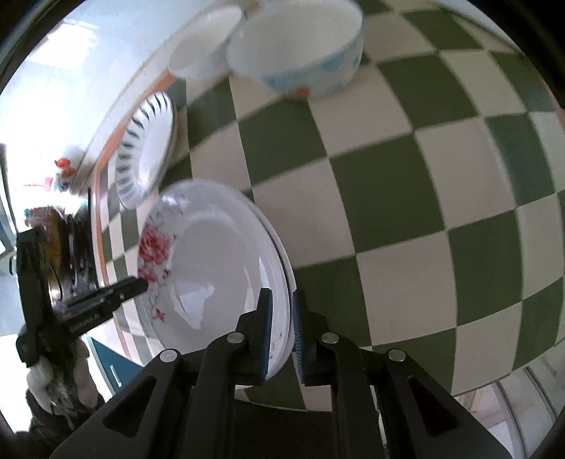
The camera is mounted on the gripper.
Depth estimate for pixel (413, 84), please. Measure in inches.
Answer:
Around 4.5 in.
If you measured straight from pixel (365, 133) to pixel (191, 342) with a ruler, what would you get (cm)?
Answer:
Around 25.0 cm.
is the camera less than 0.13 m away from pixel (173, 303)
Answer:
No.
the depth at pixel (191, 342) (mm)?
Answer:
Around 197 mm.
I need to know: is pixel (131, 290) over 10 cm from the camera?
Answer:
Yes.
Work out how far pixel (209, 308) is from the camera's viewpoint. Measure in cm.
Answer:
Around 18.9 cm.
